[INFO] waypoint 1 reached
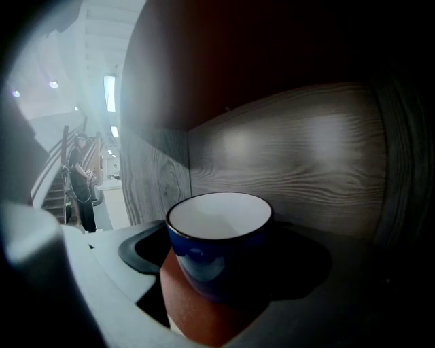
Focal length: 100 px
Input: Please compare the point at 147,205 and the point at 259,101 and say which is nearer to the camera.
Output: The point at 259,101
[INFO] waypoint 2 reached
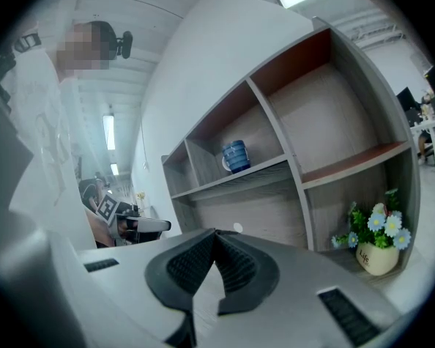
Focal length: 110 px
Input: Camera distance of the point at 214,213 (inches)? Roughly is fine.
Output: About 23 inches
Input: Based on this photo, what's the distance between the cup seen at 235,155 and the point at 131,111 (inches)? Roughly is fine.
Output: About 99 inches
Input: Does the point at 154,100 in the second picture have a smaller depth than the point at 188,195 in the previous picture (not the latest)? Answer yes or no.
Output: No
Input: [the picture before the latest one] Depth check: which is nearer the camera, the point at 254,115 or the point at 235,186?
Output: The point at 254,115
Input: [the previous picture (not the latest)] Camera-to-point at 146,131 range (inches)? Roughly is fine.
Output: About 6 inches
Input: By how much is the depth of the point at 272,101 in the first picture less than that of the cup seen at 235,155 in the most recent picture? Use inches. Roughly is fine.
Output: 9 inches
